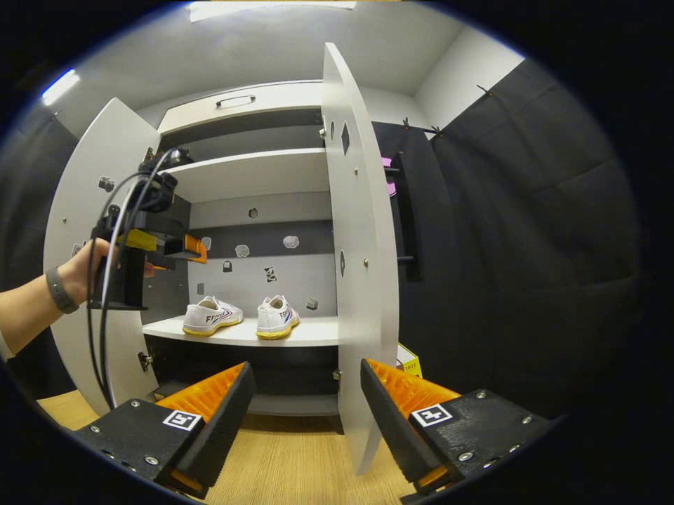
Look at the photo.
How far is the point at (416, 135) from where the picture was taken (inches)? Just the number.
40
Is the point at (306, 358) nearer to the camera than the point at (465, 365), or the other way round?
point at (306, 358)
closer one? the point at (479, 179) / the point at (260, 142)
point at (260, 142)
